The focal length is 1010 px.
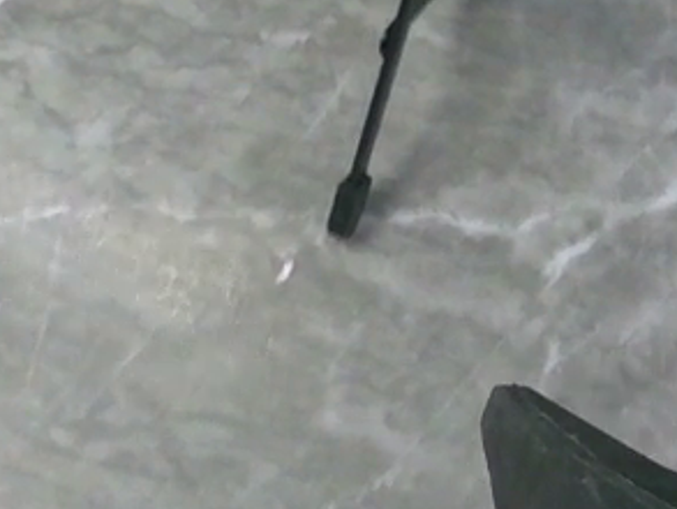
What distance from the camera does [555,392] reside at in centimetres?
32.5

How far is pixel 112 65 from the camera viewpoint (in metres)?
0.365

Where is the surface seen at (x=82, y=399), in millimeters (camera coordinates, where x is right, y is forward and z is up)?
(-89, 339, -50)

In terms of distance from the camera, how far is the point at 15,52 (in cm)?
37.0

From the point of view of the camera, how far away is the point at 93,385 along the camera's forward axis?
0.339 meters

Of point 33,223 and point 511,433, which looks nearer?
point 511,433

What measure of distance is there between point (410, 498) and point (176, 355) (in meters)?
0.091

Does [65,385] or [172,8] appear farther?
[172,8]

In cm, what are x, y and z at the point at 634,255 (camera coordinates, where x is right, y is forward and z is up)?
(9.3, 33.2, -0.1)

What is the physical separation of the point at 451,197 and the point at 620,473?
23.8 centimetres

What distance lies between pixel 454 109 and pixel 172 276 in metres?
0.112

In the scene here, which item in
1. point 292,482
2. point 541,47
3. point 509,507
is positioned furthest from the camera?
point 541,47

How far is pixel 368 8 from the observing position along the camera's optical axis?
0.360m

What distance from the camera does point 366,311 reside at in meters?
0.336

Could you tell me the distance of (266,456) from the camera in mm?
329

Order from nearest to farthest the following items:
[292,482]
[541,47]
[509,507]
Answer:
[509,507] → [292,482] → [541,47]

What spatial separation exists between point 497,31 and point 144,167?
0.431ft

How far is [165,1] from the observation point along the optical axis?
1.209ft

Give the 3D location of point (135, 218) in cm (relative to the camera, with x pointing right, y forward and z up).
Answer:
(-7.3, 35.1, 1.3)

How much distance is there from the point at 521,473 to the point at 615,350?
0.662ft

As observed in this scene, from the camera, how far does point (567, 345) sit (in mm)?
327

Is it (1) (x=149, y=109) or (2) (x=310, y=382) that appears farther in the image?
(1) (x=149, y=109)
